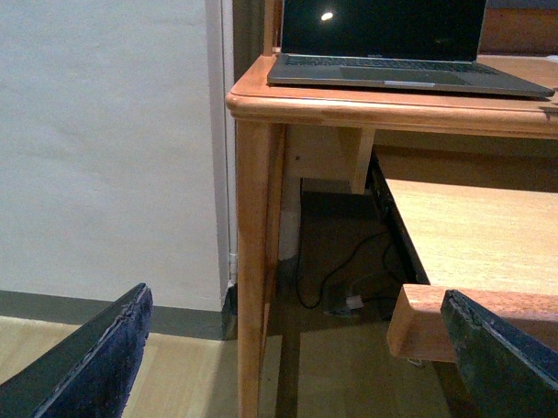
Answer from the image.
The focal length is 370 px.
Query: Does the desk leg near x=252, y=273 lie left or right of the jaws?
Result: Left
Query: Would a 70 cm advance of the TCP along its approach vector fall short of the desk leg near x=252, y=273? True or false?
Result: False
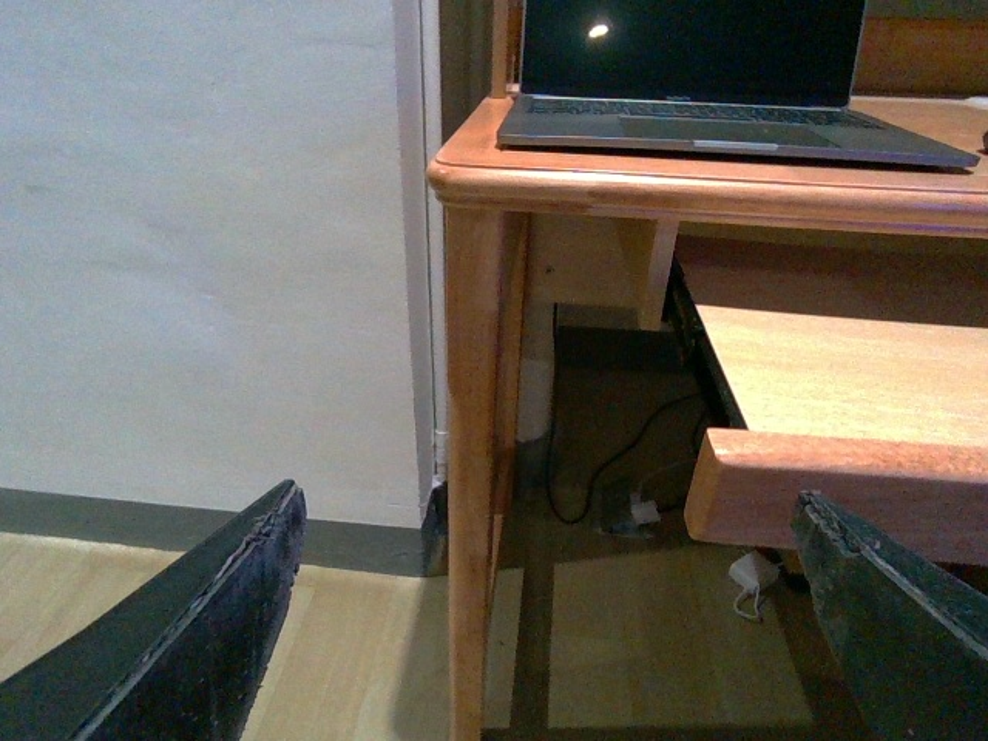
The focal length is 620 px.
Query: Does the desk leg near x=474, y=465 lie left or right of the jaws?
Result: Left
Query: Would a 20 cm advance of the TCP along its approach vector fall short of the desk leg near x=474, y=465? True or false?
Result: True
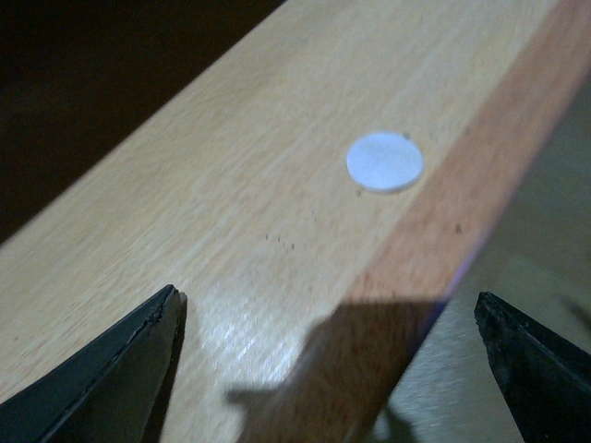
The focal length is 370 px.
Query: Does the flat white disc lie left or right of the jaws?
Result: Right
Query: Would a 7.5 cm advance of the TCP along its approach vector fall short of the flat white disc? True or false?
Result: False
